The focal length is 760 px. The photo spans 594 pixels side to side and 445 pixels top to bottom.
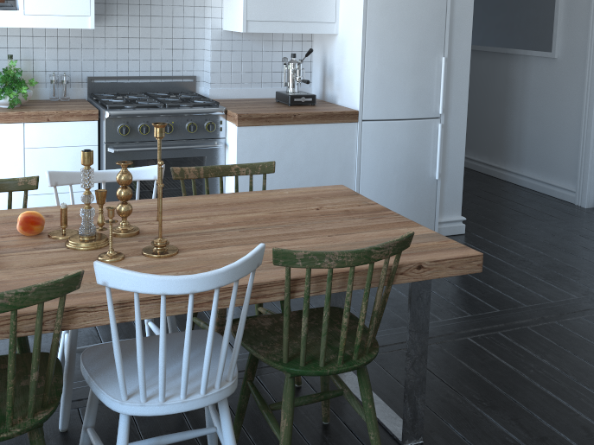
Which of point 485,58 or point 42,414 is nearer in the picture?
point 42,414

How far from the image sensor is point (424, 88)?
15.5ft

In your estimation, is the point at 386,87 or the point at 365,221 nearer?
the point at 365,221

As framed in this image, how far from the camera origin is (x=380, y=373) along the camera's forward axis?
10.7 ft

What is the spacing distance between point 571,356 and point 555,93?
129 inches

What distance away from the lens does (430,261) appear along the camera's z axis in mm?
2419

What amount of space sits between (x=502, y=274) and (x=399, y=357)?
1.32 meters

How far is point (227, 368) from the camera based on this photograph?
2.31 meters

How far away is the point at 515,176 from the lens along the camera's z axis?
673cm

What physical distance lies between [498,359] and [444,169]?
6.19 feet

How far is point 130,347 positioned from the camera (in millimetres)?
2421

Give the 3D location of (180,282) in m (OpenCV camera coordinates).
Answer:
(-0.29, 0.15, 1.95)

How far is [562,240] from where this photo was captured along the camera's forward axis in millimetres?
5145

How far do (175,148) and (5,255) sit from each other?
2034mm

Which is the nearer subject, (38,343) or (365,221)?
(38,343)

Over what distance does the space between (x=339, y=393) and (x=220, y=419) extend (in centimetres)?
41

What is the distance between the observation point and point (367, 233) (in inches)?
106

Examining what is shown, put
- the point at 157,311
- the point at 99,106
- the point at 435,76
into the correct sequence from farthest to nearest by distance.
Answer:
the point at 435,76
the point at 99,106
the point at 157,311

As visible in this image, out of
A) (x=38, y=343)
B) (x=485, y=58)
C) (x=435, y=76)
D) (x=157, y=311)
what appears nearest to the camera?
(x=38, y=343)

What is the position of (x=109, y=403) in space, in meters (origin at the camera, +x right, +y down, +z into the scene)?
(-0.50, 0.48, 2.14)

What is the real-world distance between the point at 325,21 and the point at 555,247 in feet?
6.86

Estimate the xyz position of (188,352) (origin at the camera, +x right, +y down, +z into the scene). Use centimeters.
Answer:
(-28, 33, 206)

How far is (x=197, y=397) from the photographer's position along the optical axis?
7.04ft
